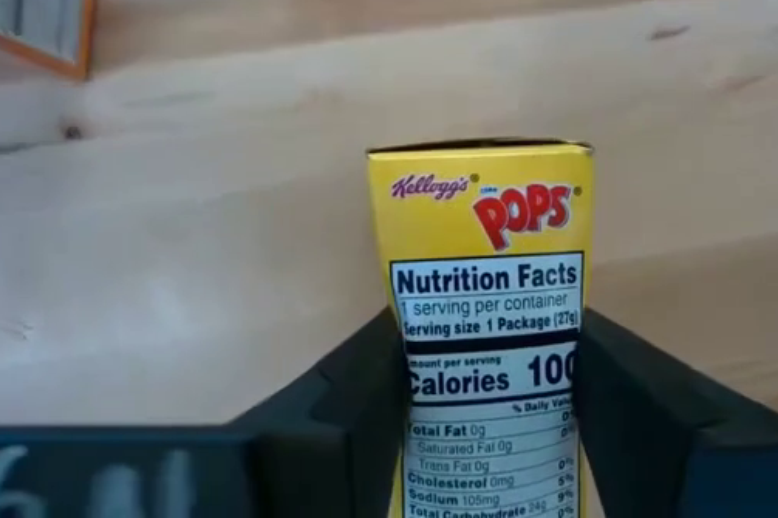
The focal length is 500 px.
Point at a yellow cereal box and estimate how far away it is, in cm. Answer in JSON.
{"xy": [480, 200], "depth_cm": 8.4}
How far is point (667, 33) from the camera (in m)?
0.172
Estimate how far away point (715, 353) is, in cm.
18.5
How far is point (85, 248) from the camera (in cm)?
15.6
